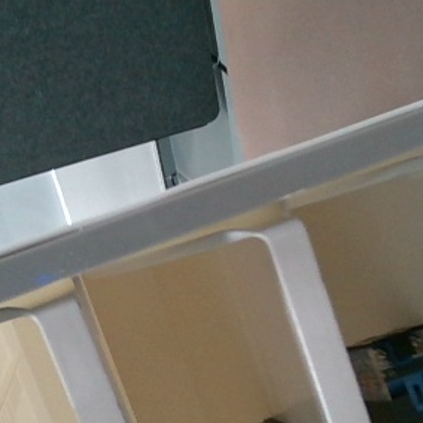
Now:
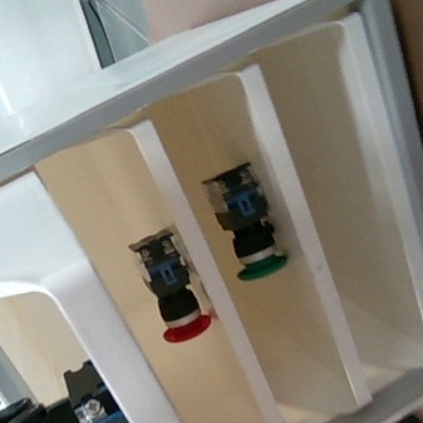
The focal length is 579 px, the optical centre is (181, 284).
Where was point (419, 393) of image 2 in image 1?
out of view
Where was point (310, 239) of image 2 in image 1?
out of view
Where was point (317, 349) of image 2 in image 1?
out of view
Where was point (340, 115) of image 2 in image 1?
out of view
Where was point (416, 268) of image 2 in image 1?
out of view
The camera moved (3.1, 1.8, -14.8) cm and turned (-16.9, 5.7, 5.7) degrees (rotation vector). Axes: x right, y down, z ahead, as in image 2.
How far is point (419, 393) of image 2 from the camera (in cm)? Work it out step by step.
In image 1: out of view, so can't triangulate
Depth by eye ≈ 41.7 cm
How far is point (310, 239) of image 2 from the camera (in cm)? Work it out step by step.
In image 1: out of view, so can't triangulate
Depth by eye ≈ 35.5 cm
